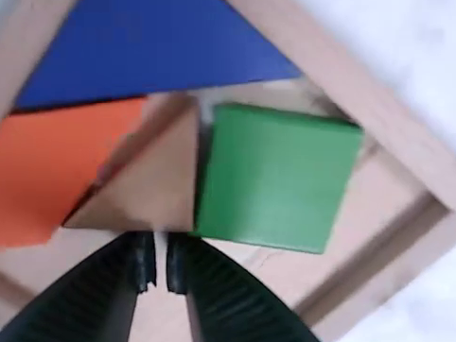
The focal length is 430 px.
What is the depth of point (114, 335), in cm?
9.6
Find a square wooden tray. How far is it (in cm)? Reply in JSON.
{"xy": [399, 172], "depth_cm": 11.6}
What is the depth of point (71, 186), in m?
0.113
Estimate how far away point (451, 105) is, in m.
0.108
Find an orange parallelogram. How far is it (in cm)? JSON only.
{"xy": [31, 179], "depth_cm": 11.1}
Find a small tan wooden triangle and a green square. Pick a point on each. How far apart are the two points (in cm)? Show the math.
Small tan wooden triangle: at (149, 189), depth ≈ 11.6 cm
Green square: at (276, 179), depth ≈ 11.3 cm
Difference in the image plane ≈ 3.4 cm
Depth difference = 11.6 - 11.3 = 0.3 cm
Distance = sqrt(difference in the image plane^2 + depth difference^2) = sqrt(3.4^2 + 0.3^2) = 3.4 cm
